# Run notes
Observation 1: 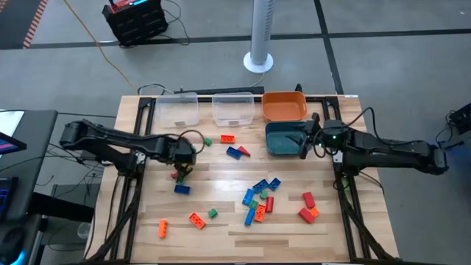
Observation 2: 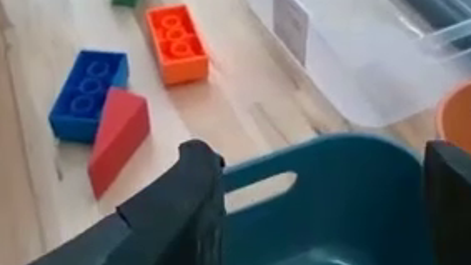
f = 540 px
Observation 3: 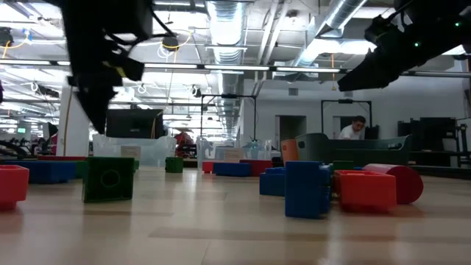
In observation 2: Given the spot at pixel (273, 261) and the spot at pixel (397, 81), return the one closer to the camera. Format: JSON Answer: {"value": "spot at pixel (273, 261)"}
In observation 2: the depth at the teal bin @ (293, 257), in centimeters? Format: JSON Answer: {"value_cm": 28.8}
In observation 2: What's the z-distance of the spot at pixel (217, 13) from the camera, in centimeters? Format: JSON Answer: {"value_cm": 44.3}
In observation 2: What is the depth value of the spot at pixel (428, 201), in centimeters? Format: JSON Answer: {"value_cm": 10.1}
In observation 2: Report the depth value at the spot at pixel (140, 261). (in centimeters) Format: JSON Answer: {"value_cm": 6.6}
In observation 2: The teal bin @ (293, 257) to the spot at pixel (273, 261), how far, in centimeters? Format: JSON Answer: {"value_cm": 1.1}
